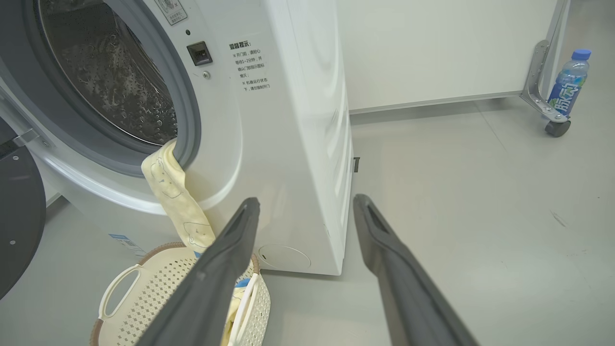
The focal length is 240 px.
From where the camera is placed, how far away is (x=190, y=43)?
24.5 cm

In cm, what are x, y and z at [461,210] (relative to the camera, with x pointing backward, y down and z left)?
(-54.8, 9.1, -36.5)

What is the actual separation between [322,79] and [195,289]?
0.334 m

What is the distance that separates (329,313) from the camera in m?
0.455

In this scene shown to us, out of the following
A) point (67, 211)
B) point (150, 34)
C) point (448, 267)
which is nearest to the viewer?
point (150, 34)

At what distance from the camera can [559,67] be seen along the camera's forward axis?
65.8 cm

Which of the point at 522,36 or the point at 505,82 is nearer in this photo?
the point at 522,36

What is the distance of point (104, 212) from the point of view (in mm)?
499

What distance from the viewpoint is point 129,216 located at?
48.3 cm

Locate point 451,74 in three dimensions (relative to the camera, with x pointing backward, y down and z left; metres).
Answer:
(-0.713, -0.296, -0.447)

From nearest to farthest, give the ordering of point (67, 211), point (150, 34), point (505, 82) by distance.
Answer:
point (150, 34) < point (505, 82) < point (67, 211)

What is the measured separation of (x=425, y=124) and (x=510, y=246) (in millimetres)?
474

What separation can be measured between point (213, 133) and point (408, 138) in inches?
26.09

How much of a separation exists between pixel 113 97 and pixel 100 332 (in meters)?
0.445

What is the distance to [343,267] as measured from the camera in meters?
0.517

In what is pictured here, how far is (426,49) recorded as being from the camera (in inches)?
26.60

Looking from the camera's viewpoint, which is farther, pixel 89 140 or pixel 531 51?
pixel 531 51

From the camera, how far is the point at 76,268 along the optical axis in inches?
27.66

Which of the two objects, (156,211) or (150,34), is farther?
(156,211)

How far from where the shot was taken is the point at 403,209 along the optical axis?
590 millimetres

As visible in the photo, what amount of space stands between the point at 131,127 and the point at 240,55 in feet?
1.288

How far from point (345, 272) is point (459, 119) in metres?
0.649

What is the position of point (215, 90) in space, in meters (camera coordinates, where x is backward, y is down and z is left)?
(-0.275, -0.095, 0.104)
